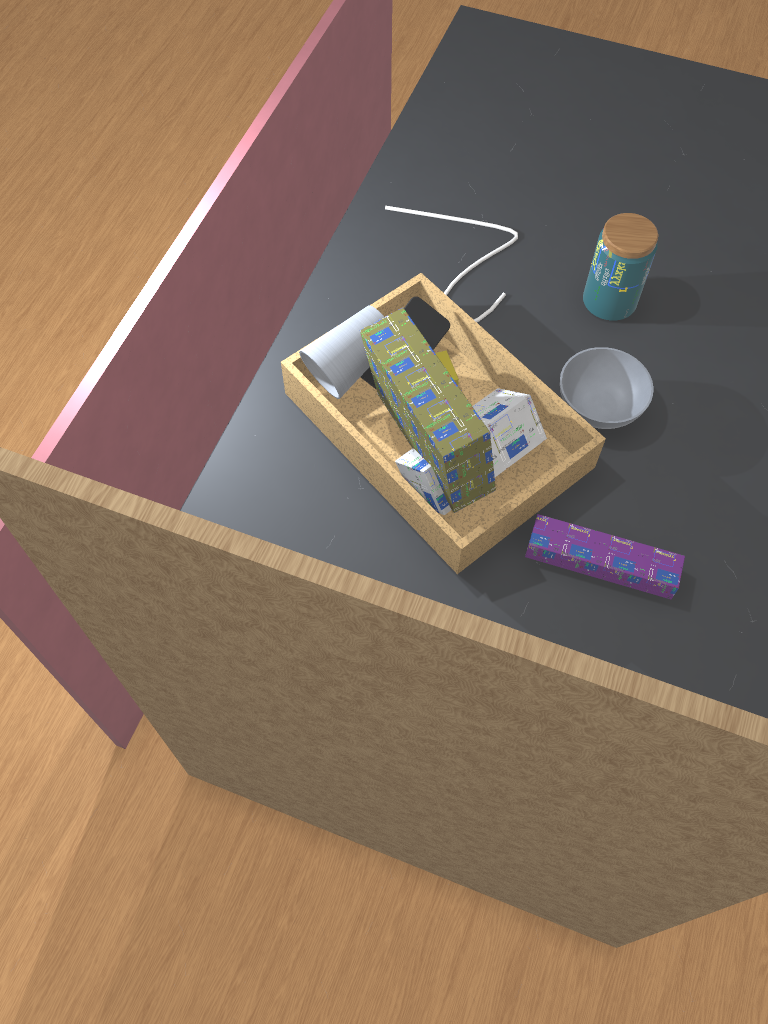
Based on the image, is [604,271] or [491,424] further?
[604,271]

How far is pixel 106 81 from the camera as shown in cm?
277.1

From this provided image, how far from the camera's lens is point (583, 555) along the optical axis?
1248 millimetres

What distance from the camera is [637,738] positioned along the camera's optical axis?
78.6cm

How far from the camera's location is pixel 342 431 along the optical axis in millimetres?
1311

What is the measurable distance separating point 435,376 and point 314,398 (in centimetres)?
22.0

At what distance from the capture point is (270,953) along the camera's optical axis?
1678mm

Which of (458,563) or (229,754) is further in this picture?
(229,754)

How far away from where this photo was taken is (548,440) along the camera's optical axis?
137.4cm

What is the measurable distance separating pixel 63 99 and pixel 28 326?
822 mm

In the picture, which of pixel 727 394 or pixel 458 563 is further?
pixel 727 394

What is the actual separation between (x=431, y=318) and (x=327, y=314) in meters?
0.19

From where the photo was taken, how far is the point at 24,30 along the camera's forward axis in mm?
2879

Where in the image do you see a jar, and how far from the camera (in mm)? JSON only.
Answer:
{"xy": [620, 266], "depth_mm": 1375}

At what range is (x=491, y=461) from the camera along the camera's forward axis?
1192 millimetres

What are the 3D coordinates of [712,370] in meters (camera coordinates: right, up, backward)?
(0.491, 0.212, -1.438)

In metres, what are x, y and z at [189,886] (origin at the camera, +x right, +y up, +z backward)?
(-0.350, -0.674, -1.730)

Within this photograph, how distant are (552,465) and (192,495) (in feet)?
1.66
